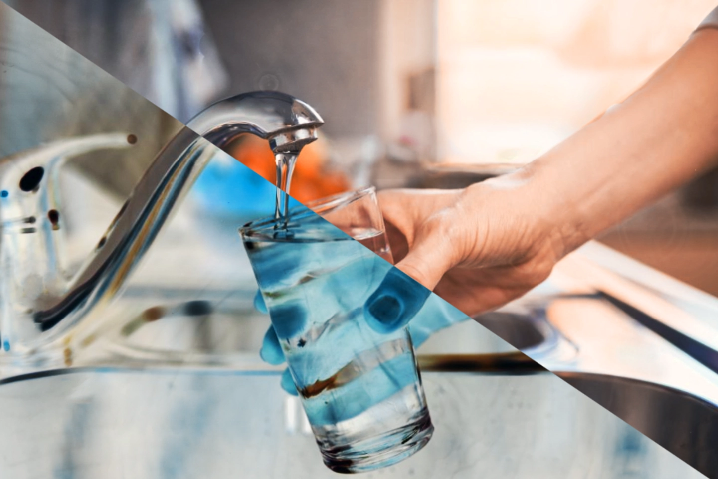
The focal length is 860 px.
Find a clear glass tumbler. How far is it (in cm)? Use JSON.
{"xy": [337, 330], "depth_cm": 43.8}
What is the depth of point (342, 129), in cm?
42.4
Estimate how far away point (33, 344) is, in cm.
52.2
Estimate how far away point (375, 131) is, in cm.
42.4
